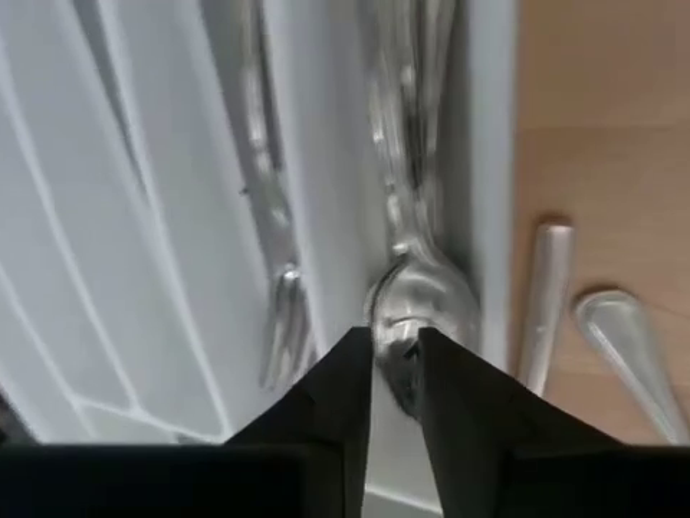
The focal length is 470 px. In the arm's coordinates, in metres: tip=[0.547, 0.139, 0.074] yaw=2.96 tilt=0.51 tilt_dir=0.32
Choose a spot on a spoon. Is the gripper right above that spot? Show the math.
Spoon: at (419, 294)
Going straight down, the gripper lands at: (474, 222)
Error right in the picture ≈ -0.012 m
Error up in the picture ≈ -0.024 m
Picture right, in the arm's axes = (cos(yaw), sin(yaw)) = (cos(2.96), sin(2.96)) = (-0.984, 0.181)
Picture up, in the arm's axes = (-sin(yaw), cos(yaw)) = (-0.181, -0.984)
Move = error right × picture right + error up × picture up = -0.012 × (-0.984, 0.181) + (-0.024) × (-0.181, -0.984) = (0.016, 0.021) m
Target = tip + move = (0.547, 0.139) + (0.016, 0.021) = (0.563, 0.160) m
Distance to move = √(0.016² + 0.021²) = 0.026 m
Lined up (within 0.02 m)? 0.026 ≥ 0.02, so no
